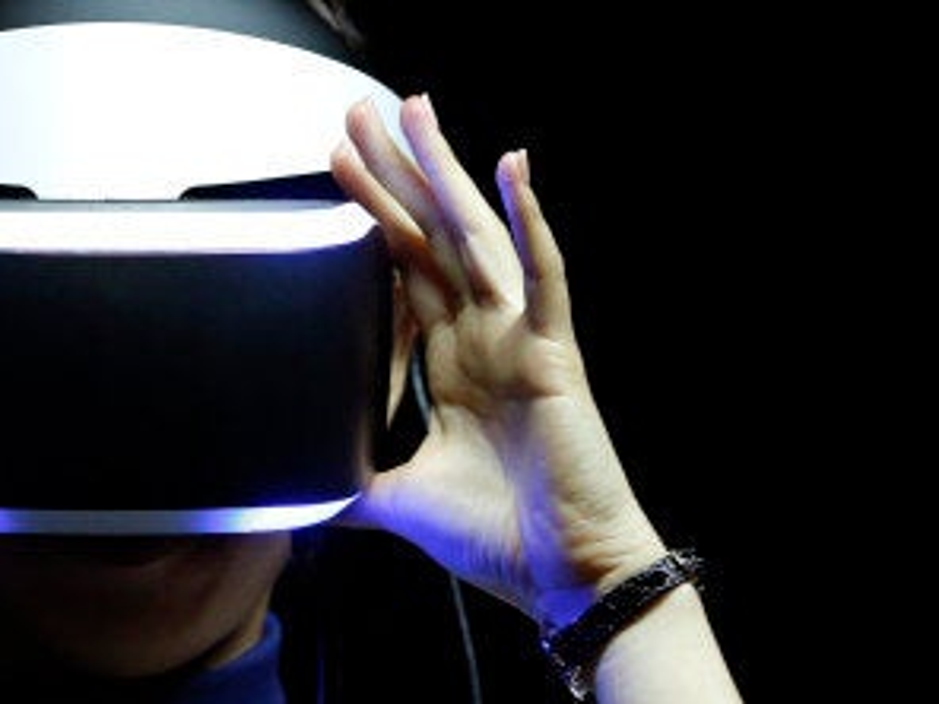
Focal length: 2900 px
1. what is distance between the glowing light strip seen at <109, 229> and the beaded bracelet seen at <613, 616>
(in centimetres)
22.9 cm
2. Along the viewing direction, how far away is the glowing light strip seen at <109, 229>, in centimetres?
91.7 cm
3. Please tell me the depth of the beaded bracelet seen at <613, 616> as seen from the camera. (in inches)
39.4 in
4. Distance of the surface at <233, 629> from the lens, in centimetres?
109.4 cm
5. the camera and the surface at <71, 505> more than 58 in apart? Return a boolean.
false
